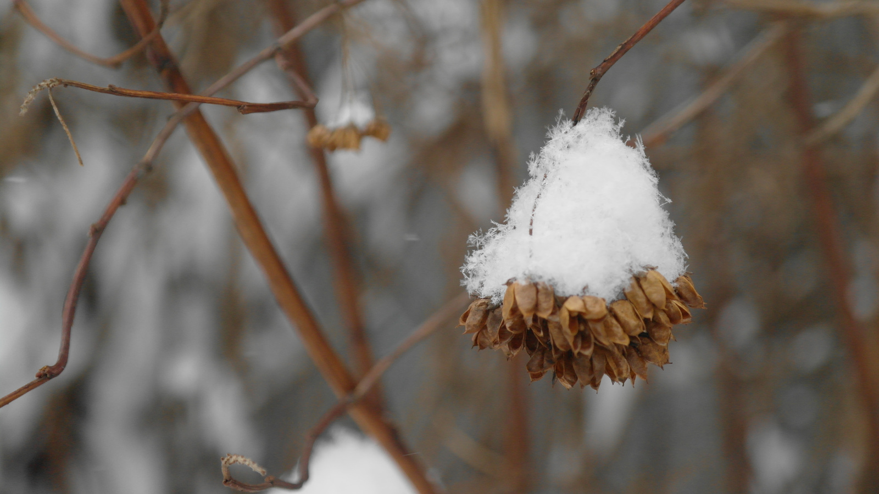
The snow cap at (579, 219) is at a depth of 4.1 inches.
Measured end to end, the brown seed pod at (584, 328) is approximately 1.6 inches.
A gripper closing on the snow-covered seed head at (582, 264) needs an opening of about 1.6 inches.
